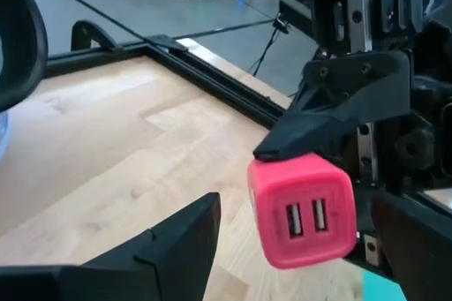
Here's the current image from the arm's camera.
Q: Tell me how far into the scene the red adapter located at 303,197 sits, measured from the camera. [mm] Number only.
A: 94
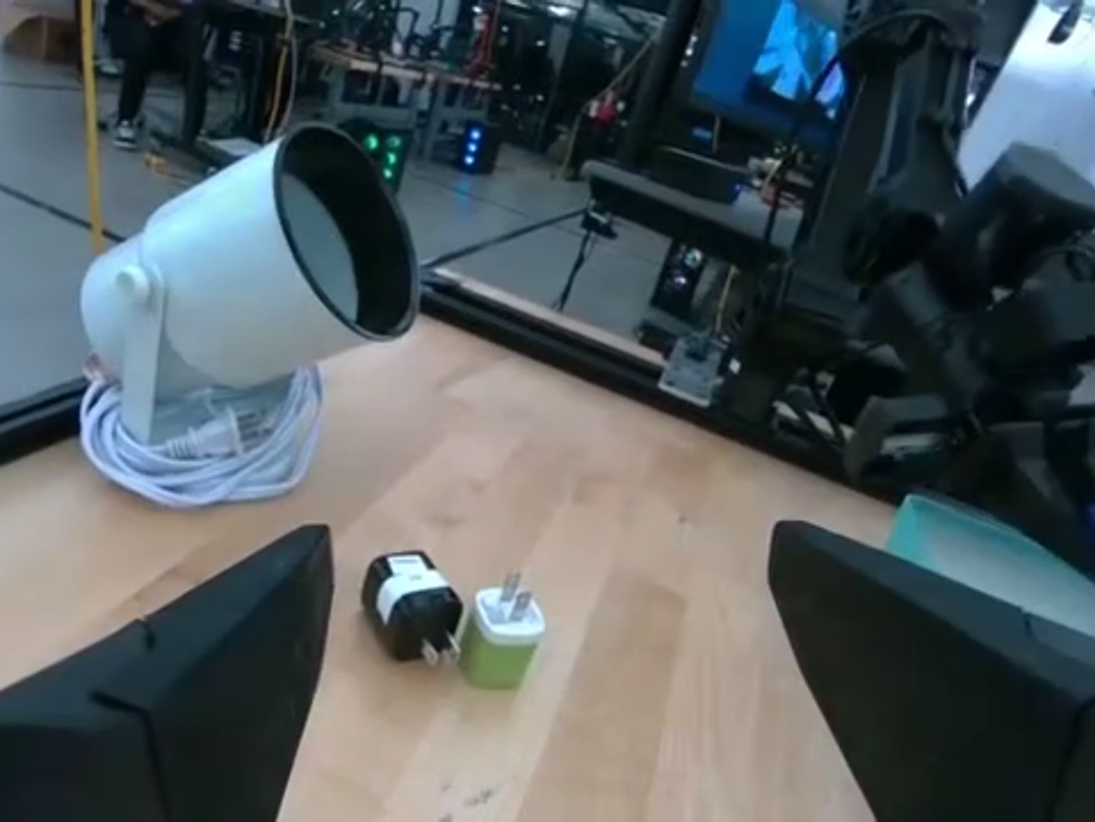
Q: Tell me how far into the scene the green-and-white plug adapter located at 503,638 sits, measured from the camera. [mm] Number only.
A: 321
